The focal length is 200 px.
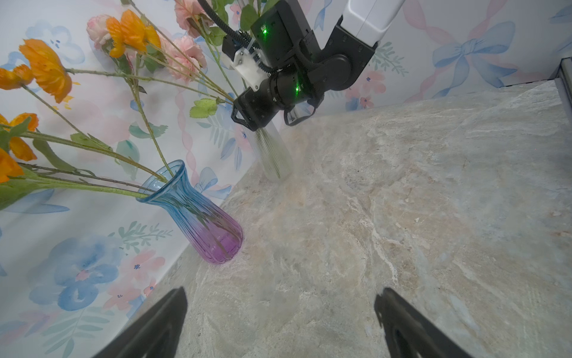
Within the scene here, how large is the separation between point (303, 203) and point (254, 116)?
0.720ft

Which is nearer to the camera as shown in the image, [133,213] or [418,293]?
[418,293]

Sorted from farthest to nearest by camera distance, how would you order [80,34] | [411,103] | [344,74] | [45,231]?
[411,103]
[80,34]
[45,231]
[344,74]

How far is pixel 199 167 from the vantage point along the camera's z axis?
61.8cm

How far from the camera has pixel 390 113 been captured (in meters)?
0.582

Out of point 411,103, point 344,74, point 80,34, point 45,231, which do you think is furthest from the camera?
point 411,103

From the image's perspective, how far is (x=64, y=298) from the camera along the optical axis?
0.403 metres

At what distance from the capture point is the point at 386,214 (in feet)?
1.225

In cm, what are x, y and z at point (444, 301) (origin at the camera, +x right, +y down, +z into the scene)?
(20.1, 14.6, 25.6)

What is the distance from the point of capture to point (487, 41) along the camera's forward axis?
0.483 m

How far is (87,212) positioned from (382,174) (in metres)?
0.650

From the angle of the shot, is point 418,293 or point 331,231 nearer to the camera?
point 418,293

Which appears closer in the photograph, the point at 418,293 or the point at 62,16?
the point at 418,293

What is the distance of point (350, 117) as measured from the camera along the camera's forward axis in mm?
659

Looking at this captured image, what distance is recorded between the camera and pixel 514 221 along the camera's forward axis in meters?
0.285

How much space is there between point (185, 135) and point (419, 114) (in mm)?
639

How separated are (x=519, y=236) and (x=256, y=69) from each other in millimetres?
450

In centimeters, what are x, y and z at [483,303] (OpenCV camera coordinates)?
(23.4, 13.8, 24.1)

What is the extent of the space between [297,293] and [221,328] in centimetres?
15.5

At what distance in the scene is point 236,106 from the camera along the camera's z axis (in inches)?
15.08

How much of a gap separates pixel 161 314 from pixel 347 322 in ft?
0.942

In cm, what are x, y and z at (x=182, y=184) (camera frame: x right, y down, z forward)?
(-19.1, 1.0, 36.6)

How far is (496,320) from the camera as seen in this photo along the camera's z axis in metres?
0.227
